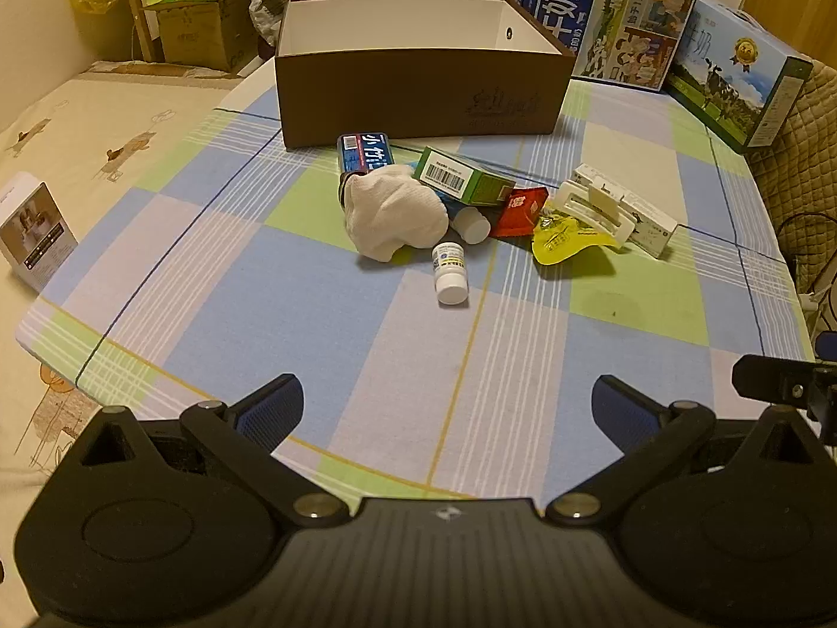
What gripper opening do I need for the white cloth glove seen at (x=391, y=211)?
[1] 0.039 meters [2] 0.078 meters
2
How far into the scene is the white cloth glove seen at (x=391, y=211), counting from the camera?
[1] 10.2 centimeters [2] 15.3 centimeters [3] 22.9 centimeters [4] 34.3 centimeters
4
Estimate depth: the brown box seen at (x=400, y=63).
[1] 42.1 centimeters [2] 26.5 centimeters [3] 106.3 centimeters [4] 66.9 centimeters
1
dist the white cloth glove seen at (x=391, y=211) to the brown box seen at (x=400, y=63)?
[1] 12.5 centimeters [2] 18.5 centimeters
2
